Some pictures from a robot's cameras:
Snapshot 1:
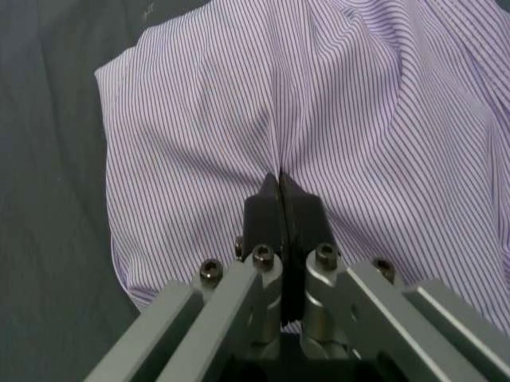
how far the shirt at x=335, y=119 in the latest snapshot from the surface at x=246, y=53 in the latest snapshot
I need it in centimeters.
5.9 cm.
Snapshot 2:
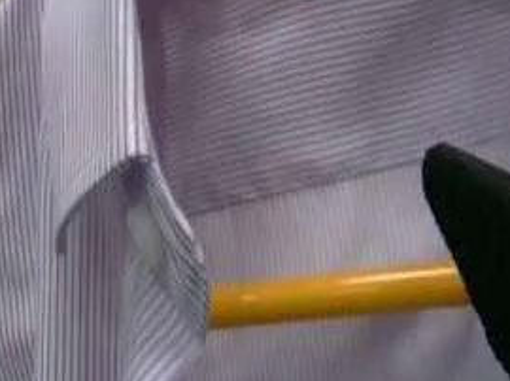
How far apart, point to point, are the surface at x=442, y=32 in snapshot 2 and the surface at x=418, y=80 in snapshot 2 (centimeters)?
1.4 cm.
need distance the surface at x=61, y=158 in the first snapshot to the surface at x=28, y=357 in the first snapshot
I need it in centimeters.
11.3 cm.
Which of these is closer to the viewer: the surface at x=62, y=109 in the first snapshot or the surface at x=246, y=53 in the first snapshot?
The surface at x=246, y=53 in the first snapshot.
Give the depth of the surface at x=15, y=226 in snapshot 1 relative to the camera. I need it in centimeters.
18.6 cm.
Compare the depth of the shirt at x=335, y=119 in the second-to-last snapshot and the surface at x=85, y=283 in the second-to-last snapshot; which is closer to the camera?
The shirt at x=335, y=119 in the second-to-last snapshot.
